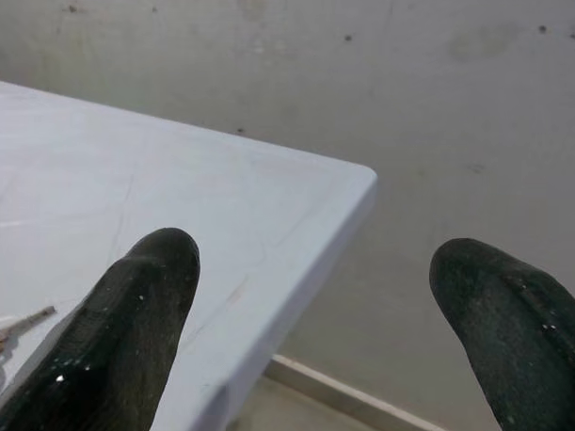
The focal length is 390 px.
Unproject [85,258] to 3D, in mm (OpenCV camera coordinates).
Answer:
(-132, 28, 250)

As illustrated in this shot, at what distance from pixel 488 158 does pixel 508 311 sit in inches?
21.44

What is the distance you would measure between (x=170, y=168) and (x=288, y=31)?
353 mm

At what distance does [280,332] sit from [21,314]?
141 mm

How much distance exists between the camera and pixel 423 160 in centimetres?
59.0

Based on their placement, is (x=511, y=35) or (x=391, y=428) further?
(x=391, y=428)

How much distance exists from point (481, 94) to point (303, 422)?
80.2cm

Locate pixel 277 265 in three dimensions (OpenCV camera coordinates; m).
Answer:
(-0.006, 0.033, 0.251)

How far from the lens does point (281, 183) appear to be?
353 mm

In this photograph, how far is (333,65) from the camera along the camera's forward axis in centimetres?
59.2

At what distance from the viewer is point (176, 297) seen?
0.278 ft

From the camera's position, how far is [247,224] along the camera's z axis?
0.29m

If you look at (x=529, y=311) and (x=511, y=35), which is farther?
(x=511, y=35)

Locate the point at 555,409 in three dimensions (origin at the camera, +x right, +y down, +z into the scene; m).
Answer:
(0.044, 0.032, 0.062)

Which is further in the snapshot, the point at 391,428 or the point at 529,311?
the point at 391,428

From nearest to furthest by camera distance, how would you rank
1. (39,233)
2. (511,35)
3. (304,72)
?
(39,233), (511,35), (304,72)

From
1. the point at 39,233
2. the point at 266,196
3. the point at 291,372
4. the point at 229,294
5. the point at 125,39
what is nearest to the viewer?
the point at 229,294

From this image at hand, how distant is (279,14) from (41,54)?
0.61 meters

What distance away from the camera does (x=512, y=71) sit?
0.49 m

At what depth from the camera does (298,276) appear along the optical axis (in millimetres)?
241

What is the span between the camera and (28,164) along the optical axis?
0.38 metres

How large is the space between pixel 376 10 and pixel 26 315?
0.54 metres

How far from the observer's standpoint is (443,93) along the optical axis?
1.753 feet
